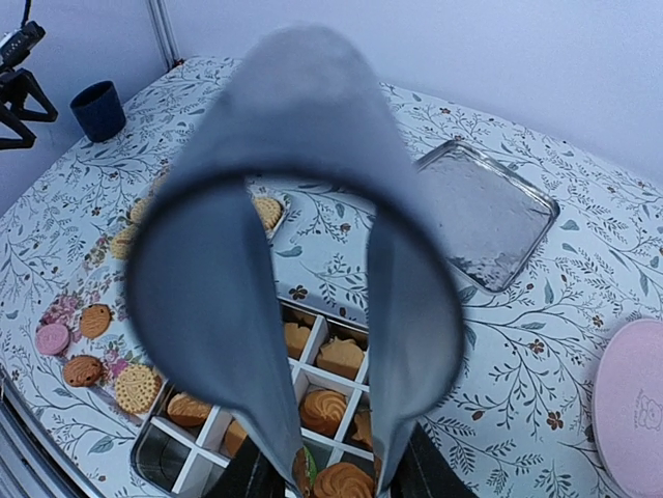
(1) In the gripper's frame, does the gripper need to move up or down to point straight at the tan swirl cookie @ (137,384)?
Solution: down
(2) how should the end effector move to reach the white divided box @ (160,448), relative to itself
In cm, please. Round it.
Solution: left 14 / down 15 / forward 7
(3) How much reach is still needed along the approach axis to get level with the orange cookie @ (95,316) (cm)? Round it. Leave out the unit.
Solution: 20
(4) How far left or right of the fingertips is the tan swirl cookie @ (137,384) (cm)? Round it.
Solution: left 18
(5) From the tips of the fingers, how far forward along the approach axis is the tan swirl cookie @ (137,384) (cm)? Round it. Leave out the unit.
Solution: 13
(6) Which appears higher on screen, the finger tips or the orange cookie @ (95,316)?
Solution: the orange cookie @ (95,316)
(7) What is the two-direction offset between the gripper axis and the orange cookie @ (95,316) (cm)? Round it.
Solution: left 26 / down 12
